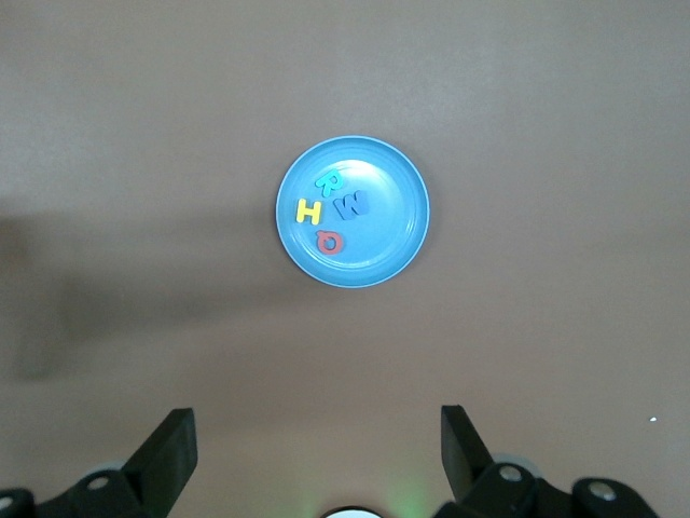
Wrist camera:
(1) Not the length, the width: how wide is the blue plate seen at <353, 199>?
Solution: 0.196 metres
